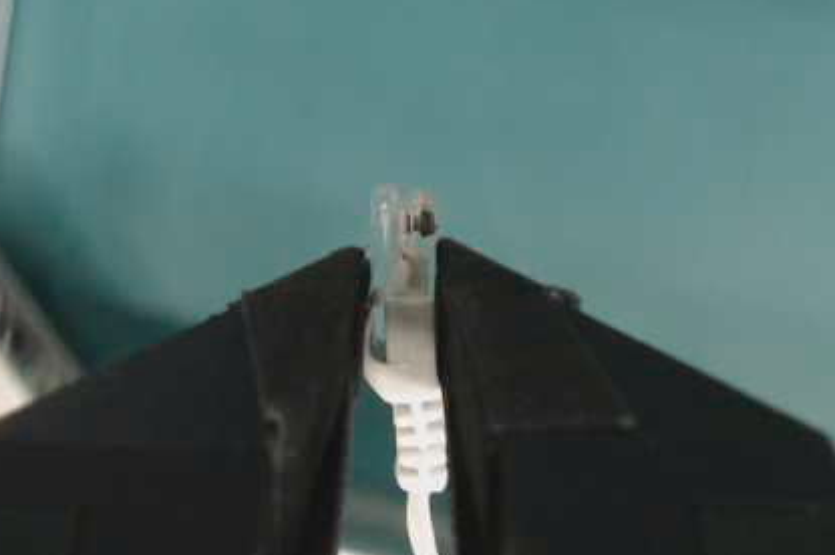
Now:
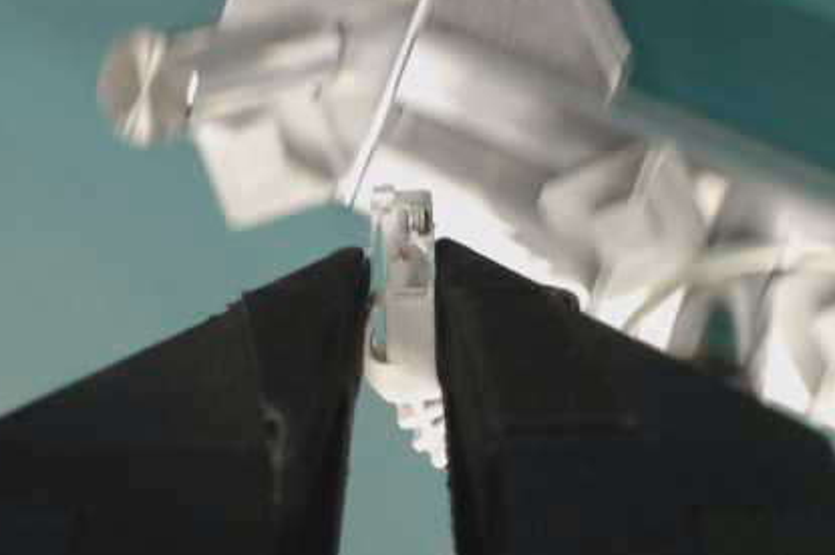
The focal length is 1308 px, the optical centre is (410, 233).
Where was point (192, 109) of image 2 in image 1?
out of view
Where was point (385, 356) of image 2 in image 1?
moved
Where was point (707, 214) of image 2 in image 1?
hidden
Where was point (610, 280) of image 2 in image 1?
out of view
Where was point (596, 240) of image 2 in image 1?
out of view
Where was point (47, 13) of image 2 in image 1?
out of view
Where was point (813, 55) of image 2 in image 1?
hidden
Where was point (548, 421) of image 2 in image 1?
on the gripper
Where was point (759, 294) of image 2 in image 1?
out of view
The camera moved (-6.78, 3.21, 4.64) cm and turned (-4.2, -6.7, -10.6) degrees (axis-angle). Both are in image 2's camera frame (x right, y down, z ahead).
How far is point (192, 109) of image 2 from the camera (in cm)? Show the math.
Same point in image 1: out of view, so can't triangulate
Depth by eye ≈ 14.9 cm
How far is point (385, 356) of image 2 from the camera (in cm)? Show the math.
Same point in image 1: it moved, so can't triangulate
Depth by eye ≈ 15.8 cm
